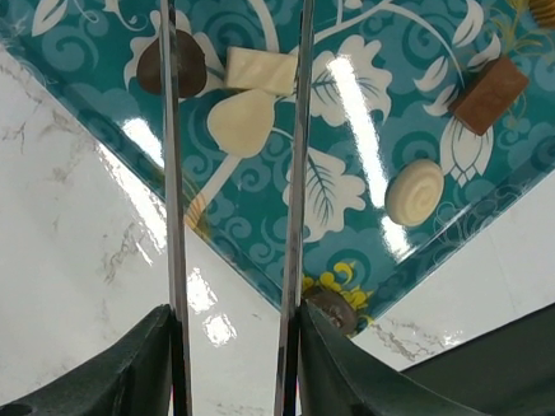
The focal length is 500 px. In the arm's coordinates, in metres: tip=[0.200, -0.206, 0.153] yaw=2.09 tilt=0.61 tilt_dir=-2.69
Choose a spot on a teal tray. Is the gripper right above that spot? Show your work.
Teal tray: at (411, 18)
Going straight down, the gripper lands at: (224, 222)
Offset right in the picture ≈ 0.096 m
Offset up in the picture ≈ 0.106 m
Picture right, in the arm's axes = (cos(yaw), sin(yaw)) = (cos(2.09), sin(2.09)) = (-0.496, 0.868)
Picture up, in the arm's axes = (-sin(yaw), cos(yaw)) = (-0.868, -0.496)
Move = offset right · picture right + offset up · picture up = 0.096 · (-0.496, 0.868) + 0.106 · (-0.868, -0.496) = (-0.140, 0.031) m
New position = tip + move = (0.200, -0.206) + (-0.140, 0.031) = (0.060, -0.175) m
Length of the move = √((-0.140)² + 0.031²) = 0.143 m
Lined up (within 0.02 m)? 0.143 ≥ 0.02, so no
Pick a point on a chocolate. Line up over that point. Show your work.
Chocolate: at (495, 88)
Going straight down, the gripper lands at: (224, 222)
Offset right in the picture ≈ 0.138 m
Offset up in the picture ≈ 0.072 m
Picture right, in the arm's axes = (cos(yaw), sin(yaw)) = (cos(2.09), sin(2.09)) = (-0.496, 0.868)
Picture up, in the arm's axes = (-sin(yaw), cos(yaw)) = (-0.868, -0.496)
Move = offset right · picture right + offset up · picture up = 0.138 · (-0.496, 0.868) + 0.072 · (-0.868, -0.496) = (-0.131, 0.084) m
New position = tip + move = (0.200, -0.206) + (-0.131, 0.084) = (0.069, -0.122) m
Length of the move = √((-0.131)² + 0.084²) = 0.156 m
Lined up to begin with (within 0.02 m)? 0.156 ≥ 0.02, so no
